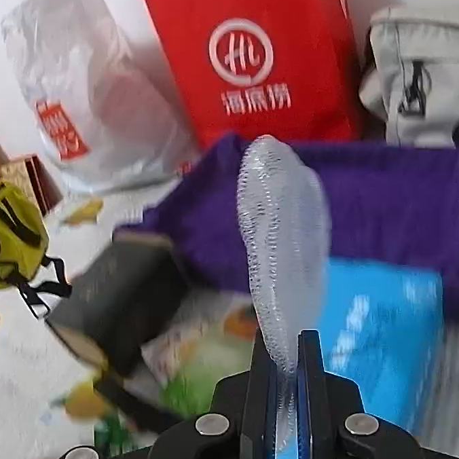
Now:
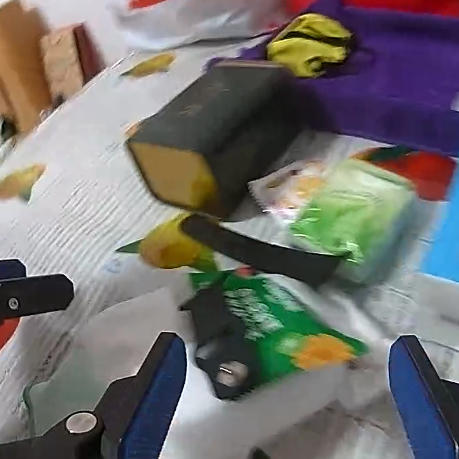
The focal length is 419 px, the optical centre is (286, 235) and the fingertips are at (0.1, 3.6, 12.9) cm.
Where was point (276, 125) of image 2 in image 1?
[163, 291]
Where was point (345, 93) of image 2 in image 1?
[222, 253]
